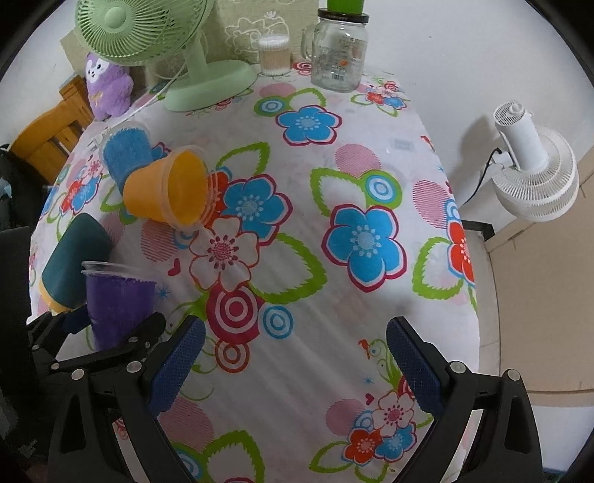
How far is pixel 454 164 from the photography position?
587mm

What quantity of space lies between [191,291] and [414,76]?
0.59 meters

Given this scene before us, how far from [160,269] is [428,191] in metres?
0.30

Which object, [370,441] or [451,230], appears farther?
[451,230]

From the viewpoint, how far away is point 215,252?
0.665ft

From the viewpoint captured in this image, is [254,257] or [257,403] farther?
[254,257]

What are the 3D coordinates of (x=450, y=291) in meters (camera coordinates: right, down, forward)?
(0.155, 0.037, 0.187)

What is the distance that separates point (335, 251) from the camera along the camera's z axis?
0.664 ft

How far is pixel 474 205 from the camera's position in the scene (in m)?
0.83

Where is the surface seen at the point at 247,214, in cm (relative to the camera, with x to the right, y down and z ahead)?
(-4.6, -3.9, 21.7)

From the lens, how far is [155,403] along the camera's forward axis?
0.06 m

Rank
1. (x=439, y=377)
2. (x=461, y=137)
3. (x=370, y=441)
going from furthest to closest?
1. (x=461, y=137)
2. (x=370, y=441)
3. (x=439, y=377)

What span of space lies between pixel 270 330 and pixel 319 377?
56mm

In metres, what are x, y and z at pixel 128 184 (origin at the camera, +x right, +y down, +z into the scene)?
(-0.166, -0.069, 0.175)

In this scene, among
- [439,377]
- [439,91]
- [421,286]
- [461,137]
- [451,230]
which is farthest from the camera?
[461,137]

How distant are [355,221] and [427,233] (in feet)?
0.26

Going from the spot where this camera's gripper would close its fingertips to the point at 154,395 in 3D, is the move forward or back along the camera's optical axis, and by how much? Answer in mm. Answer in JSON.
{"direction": "back", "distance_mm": 72}

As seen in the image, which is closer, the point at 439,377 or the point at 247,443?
the point at 439,377

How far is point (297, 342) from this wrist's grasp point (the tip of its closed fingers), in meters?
0.06

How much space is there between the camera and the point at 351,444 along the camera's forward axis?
0.464 ft

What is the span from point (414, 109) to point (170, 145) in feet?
1.27

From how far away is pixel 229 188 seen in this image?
22.9cm

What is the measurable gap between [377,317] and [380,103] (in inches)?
12.64

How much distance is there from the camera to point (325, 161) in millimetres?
240

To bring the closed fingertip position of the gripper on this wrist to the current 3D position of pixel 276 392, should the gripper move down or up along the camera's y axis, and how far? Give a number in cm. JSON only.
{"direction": "down", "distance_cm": 7.5}

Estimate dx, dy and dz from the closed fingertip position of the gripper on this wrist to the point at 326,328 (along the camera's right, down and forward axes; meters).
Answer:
(0.025, 0.024, 0.050)

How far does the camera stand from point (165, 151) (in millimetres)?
258
